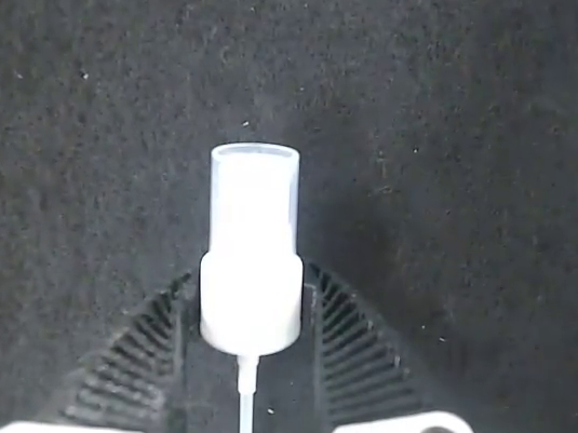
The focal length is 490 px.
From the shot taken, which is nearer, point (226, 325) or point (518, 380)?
point (226, 325)

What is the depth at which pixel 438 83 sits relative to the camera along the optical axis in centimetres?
13.6

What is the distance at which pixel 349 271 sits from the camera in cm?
13.9

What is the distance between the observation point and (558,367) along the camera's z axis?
0.141 m

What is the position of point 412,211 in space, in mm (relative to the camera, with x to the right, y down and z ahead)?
(34, -1, 137)

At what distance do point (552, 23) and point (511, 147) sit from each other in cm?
3.6

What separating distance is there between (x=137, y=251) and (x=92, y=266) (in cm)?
1.3

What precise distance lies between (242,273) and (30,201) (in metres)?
0.070

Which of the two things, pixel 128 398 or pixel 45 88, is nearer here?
pixel 128 398

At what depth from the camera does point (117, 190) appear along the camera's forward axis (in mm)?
136

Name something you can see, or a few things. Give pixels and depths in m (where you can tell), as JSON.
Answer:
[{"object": "translucent cap", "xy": [252, 244], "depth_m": 0.109}, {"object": "thin dip tube", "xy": [244, 416]}]

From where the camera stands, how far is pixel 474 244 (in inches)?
5.46

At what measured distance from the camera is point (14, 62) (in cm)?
13.5

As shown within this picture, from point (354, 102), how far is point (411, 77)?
17mm

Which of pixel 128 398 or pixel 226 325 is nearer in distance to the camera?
pixel 128 398

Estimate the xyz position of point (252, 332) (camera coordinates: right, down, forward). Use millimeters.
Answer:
(-8, 26, 111)

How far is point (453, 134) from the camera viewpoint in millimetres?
137

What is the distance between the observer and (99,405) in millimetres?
85
